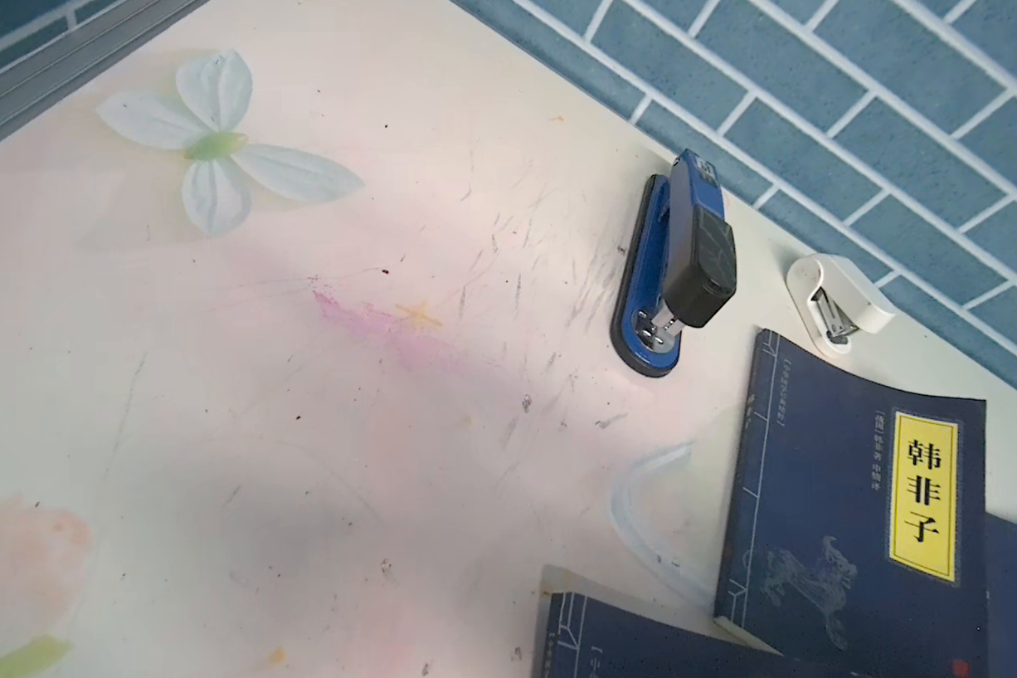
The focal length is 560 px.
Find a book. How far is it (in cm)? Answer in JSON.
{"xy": [856, 519], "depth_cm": 29.2}
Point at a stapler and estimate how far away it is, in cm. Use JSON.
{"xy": [679, 277], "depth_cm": 27.2}
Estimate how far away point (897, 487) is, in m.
0.303
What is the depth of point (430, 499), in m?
0.230
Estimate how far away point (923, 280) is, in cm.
45.4
